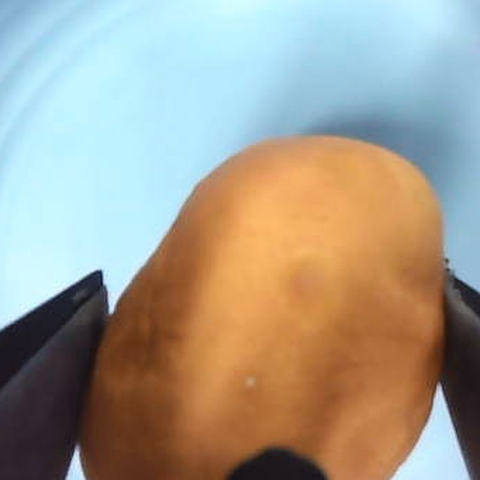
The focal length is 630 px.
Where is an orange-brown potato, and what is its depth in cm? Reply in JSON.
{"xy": [279, 323], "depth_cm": 9.1}
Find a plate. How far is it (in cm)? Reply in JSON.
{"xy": [220, 6], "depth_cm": 17.0}
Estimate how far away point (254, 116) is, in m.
0.17
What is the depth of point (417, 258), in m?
0.11
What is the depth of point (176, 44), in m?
0.17
